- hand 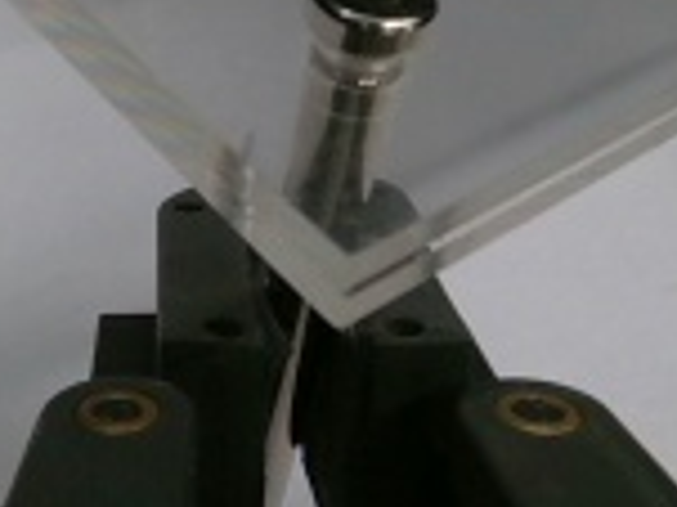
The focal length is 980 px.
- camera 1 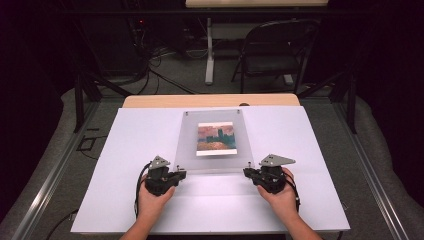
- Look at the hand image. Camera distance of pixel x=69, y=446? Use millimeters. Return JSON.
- {"answer_mm": 67}
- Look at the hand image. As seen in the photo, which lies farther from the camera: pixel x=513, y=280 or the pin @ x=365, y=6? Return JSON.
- {"answer": "pixel x=513, y=280"}
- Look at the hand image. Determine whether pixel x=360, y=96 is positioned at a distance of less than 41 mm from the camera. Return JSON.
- {"answer": false}
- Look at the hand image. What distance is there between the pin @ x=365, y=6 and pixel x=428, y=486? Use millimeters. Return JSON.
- {"answer_mm": 41}
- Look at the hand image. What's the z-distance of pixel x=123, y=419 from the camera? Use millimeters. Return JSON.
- {"answer_mm": 73}
